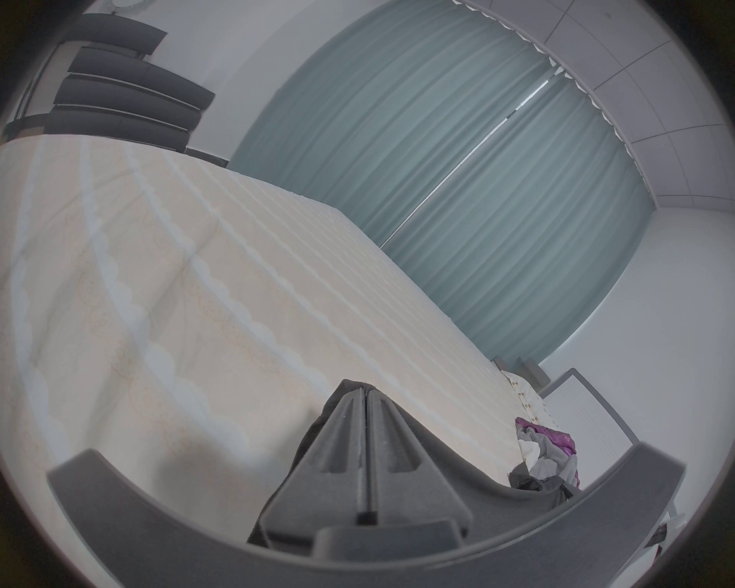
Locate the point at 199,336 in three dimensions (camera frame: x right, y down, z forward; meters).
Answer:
(-0.110, 0.028, 0.106)

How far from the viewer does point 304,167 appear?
134.3 cm

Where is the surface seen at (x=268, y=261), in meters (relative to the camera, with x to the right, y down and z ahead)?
(-0.120, -0.040, 0.228)

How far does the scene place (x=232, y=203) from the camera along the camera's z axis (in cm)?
26.3

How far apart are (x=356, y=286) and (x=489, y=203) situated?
4.352ft

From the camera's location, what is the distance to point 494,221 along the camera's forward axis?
119.7 centimetres

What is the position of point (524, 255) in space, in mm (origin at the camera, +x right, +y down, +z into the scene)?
(1168, -279, 1218)

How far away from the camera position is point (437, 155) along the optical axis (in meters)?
1.153

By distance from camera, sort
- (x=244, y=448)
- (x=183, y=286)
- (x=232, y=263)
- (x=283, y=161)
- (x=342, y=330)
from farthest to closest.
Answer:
(x=283, y=161) > (x=342, y=330) > (x=232, y=263) > (x=183, y=286) > (x=244, y=448)

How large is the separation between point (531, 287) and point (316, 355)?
1721mm

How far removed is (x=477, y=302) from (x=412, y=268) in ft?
1.838

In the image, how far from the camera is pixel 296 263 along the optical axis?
0.277 m

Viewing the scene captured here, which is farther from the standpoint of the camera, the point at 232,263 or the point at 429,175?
the point at 429,175

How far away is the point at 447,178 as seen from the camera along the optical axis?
1183 millimetres

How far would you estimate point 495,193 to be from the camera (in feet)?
3.745

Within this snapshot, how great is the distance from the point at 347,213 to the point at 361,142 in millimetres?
538

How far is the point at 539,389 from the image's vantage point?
3.844ft

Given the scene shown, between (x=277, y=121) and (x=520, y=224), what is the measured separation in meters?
2.086

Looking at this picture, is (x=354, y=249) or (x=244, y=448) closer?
(x=244, y=448)

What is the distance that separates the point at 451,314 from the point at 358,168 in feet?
4.159

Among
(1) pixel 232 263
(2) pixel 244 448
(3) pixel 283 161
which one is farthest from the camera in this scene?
(3) pixel 283 161

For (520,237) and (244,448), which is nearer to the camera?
(244,448)

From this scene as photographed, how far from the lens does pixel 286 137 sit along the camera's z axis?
129.4cm
